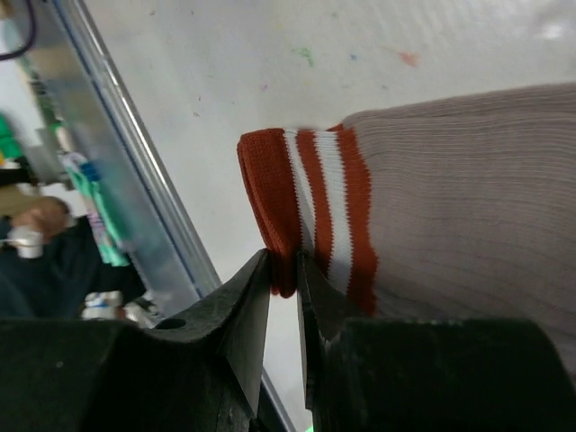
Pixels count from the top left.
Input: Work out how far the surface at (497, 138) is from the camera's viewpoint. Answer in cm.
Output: Roughly 8.1 cm
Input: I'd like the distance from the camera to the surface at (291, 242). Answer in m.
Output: Roughly 0.148 m
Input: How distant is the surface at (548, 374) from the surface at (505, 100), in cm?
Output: Roughly 6.5 cm
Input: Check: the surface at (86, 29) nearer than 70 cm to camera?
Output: Yes
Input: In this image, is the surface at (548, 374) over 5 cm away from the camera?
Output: No
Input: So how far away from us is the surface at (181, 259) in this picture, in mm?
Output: Roughly 369 mm
